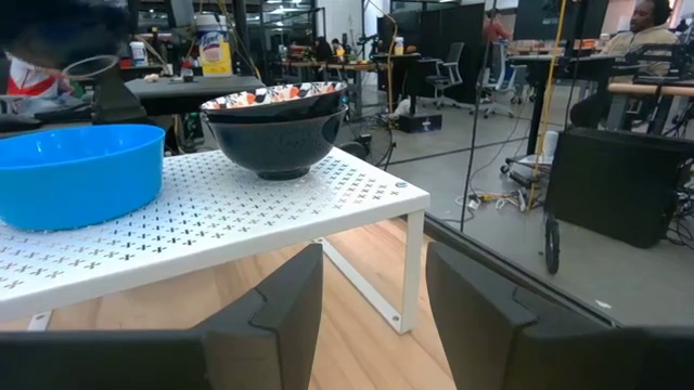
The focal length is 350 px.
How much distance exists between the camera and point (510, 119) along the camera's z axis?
13.071 feet

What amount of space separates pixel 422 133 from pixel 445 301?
386.8 cm

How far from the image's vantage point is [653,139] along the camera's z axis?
1.762m

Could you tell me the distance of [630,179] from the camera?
5.716 ft

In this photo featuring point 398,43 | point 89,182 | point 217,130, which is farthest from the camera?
point 398,43

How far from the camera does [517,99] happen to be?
4448mm

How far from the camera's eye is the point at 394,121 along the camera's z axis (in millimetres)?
3625

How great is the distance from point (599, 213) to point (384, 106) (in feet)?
7.537

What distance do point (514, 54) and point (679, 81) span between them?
1125 mm

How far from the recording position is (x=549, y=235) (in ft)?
5.460

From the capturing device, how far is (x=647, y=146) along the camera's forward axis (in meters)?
1.676

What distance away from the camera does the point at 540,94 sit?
2404 millimetres

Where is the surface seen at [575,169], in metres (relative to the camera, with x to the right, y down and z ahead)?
(1.291, -0.151, 1.948)

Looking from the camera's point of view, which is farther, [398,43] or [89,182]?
[398,43]

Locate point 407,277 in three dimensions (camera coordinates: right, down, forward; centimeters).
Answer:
(5.2, 6.7, 29.1)

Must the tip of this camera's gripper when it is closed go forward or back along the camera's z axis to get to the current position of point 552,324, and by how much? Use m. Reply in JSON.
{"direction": "back", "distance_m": 0.050}

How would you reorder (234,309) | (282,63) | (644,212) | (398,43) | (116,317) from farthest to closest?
1. (282,63)
2. (398,43)
3. (644,212)
4. (116,317)
5. (234,309)

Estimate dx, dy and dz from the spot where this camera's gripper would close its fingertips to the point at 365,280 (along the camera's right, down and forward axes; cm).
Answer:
(1.4, 7.7, 29.2)

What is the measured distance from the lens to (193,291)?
38.5 cm

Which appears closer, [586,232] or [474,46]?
[586,232]

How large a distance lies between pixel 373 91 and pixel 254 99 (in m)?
3.902

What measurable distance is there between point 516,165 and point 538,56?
783mm

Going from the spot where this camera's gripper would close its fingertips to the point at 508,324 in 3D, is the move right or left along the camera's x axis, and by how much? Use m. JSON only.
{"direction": "right", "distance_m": 0.020}

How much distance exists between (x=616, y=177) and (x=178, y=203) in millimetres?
2158

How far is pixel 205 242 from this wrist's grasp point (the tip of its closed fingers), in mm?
135

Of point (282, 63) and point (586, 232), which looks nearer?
point (586, 232)

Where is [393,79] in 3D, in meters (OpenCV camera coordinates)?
(0.496, -1.192, 3.575)
